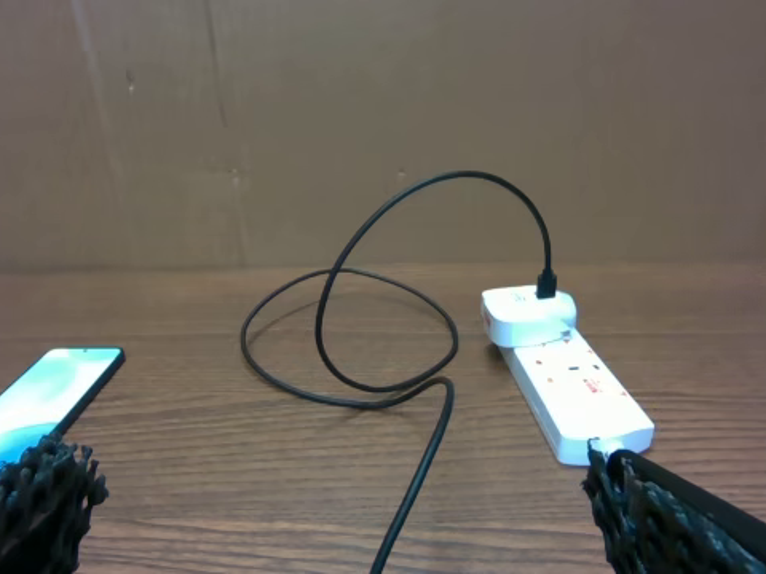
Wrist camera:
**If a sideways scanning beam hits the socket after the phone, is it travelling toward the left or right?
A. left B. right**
B

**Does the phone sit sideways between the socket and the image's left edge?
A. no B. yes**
B

